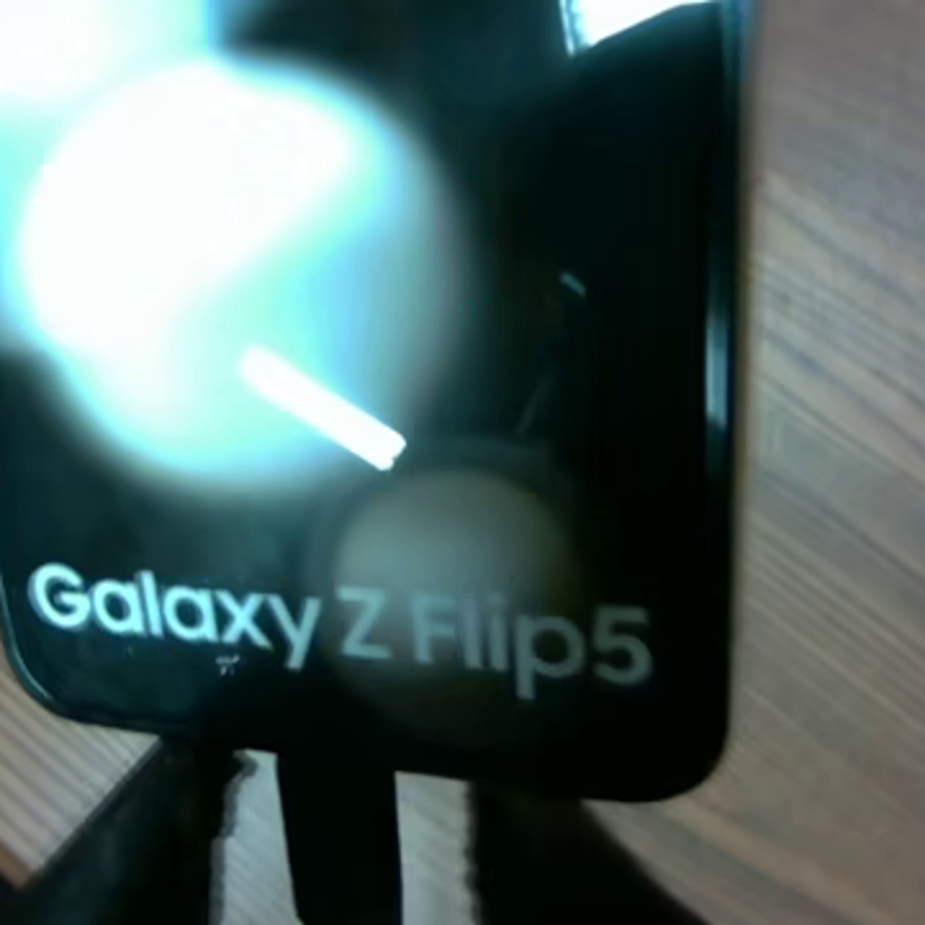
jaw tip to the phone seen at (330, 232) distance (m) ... 0.063
